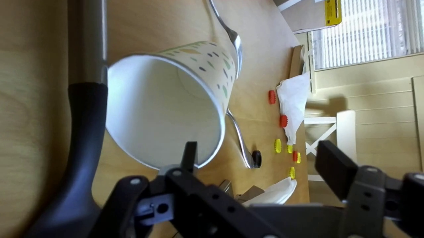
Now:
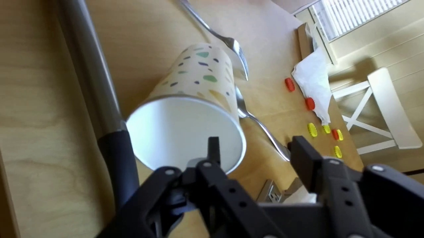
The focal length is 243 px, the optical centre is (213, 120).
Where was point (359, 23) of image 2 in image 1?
[345, 63]
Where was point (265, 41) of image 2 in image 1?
[263, 47]
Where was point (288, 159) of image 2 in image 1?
[249, 166]
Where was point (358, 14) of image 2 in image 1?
[348, 54]
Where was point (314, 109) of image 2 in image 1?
[285, 127]
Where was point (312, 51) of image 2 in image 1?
[300, 73]
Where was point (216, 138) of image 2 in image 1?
moved
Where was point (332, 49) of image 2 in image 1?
[315, 78]
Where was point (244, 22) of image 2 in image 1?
[251, 22]
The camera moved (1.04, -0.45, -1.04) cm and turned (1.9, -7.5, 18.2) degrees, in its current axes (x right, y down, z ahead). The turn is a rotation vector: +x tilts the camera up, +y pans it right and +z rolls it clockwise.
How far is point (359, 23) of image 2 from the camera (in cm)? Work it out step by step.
In image 1: (345, 63)
Lens distortion: small
Corrected for the turn = (345, 63) rotated by (-1.9, 7.5, -18.2) degrees = (362, 21)
Shift in x = 362 − 359 = 3 px, too small to triangulate
Depth ≈ 139.8 cm
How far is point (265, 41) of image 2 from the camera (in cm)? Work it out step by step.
In image 1: (263, 47)
Lens distortion: small
Corrected for the turn = (263, 47) rotated by (-1.9, 7.5, -18.2) degrees = (271, 36)
Shift in x = 271 − 265 = 6 px, too small to triangulate
Depth ≈ 51.2 cm
